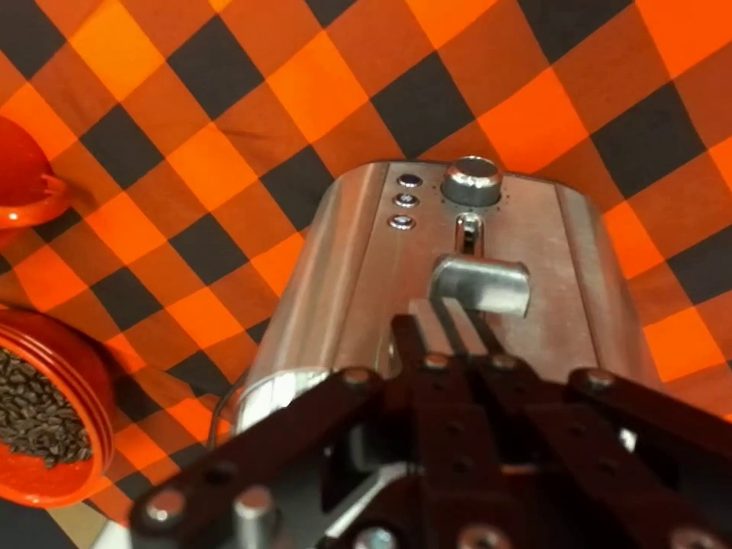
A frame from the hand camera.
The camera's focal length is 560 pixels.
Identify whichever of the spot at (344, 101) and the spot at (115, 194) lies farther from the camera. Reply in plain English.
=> The spot at (115, 194) is further.
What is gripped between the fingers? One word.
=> Nothing
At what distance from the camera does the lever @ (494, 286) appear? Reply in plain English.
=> It's about 7.9 inches away.
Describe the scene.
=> A shiny silver toaster with a knob, three buttons and a lever sits on an orange and black checked cloth. Red dishes are at the left, one of them holding dark seeds or beans. A dark mechanical gripper reaches in from the bottom, close to the toaster's lever.
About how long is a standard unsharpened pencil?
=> About 19 cm (7.5 inches)
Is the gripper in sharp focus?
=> No, it's somewhat blurry
